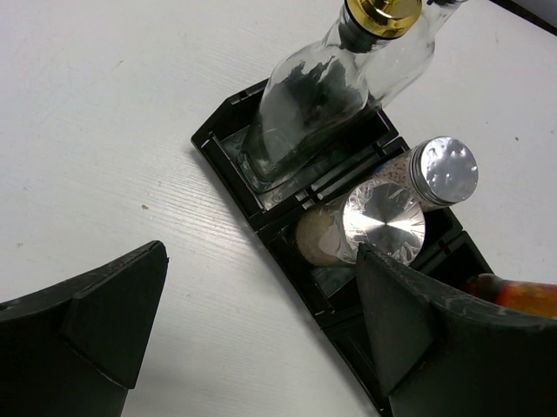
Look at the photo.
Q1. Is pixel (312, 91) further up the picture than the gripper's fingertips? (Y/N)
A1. Y

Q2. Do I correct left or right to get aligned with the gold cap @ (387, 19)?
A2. right

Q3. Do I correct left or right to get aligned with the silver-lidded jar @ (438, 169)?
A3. right

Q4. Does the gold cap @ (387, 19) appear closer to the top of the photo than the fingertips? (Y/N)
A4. Y

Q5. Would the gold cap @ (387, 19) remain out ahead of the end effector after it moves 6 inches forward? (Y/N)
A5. N

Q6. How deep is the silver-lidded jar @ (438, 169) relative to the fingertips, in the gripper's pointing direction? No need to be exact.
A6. 5 inches

